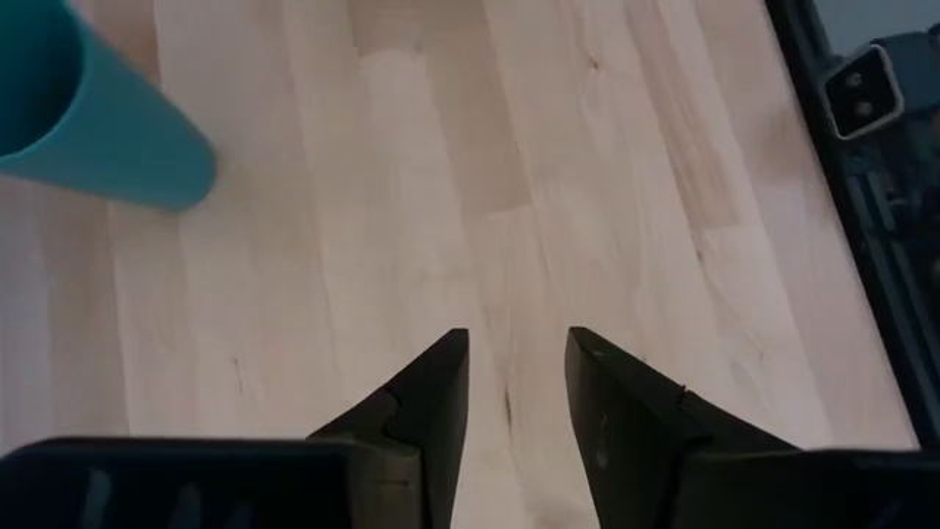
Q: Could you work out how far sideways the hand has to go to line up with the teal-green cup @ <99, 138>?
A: left by 7.1 in
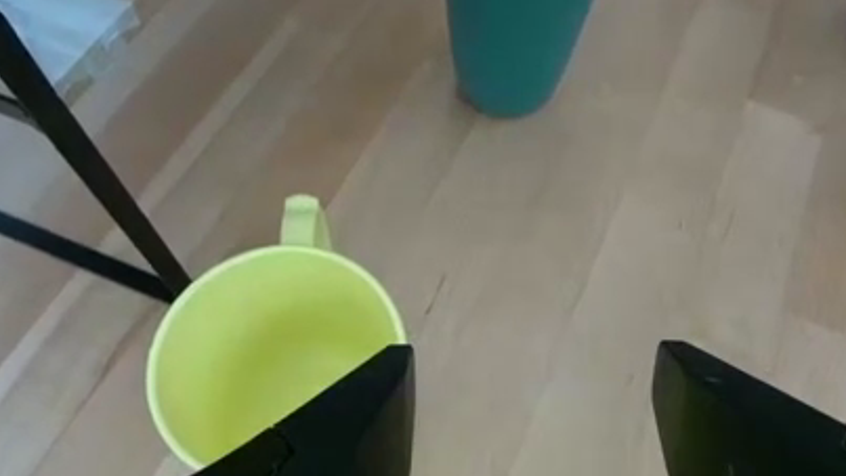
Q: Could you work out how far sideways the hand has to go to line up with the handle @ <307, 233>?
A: left by 2.7 in
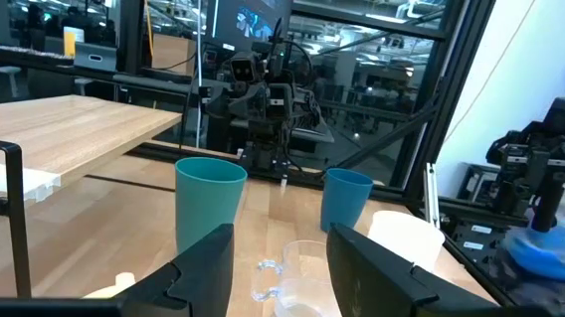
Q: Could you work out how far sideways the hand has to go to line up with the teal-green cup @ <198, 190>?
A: left by 2.8 in
